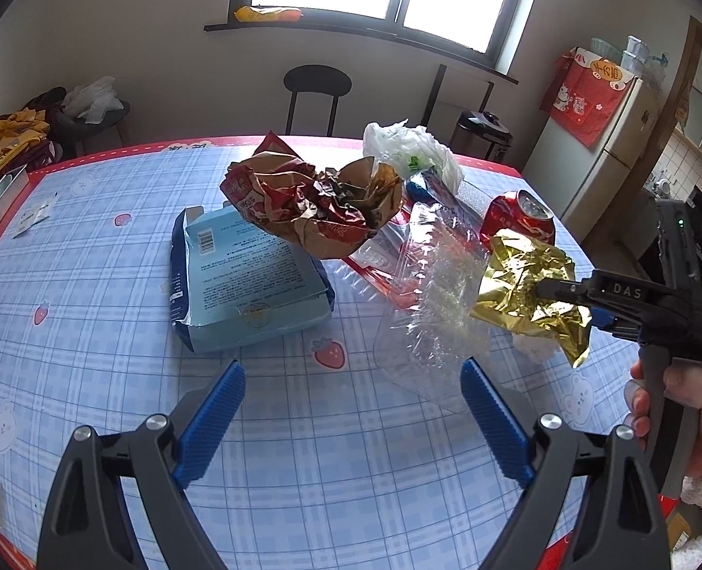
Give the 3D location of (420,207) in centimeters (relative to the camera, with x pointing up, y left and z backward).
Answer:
(7.5, -6.7, -27.4)

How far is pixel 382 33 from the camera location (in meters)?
0.892

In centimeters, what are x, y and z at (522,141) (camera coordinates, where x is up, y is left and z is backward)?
(94.3, -112.4, -154.2)

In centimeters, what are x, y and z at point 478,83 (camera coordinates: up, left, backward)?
(106.3, -66.6, -118.5)

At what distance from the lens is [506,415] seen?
0.074 m

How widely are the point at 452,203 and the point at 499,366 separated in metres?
0.213

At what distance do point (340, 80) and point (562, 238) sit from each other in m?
0.889

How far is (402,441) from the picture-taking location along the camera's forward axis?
19.9 cm

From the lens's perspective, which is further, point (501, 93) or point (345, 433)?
point (501, 93)

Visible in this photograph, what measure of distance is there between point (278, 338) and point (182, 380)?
0.290 ft

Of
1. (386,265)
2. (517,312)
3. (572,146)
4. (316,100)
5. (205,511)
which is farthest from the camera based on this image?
(572,146)

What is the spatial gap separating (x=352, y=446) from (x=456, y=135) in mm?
1362

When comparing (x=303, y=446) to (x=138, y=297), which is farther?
(x=138, y=297)

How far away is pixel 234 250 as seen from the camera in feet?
0.844

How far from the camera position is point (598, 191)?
1.206m

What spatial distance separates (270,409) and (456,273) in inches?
7.18

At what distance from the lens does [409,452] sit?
19.4 centimetres

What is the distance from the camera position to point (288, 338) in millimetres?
239

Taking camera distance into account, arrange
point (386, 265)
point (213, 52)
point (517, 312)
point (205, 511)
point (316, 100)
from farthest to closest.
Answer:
1. point (316, 100)
2. point (213, 52)
3. point (386, 265)
4. point (517, 312)
5. point (205, 511)

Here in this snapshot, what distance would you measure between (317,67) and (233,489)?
1.133 meters

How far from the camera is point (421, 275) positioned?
0.723 ft

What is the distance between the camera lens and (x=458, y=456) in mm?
195
